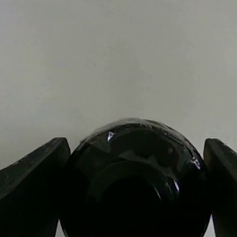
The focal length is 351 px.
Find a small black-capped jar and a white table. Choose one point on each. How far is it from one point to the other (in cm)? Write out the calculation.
Small black-capped jar: pixel (135, 211), depth ≈ 10.9 cm
White table: pixel (135, 23), depth ≈ 31.1 cm
Difference in the image plane ≈ 10.7 cm
Depth difference = 31.1 − 10.9 = 20.2 cm
Total distance = √(difference in the image plane² + depth difference²) = √(10.7² + 20.2²) = 22.9 cm
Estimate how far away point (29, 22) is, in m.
0.30
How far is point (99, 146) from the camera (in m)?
0.12
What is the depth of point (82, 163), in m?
0.12
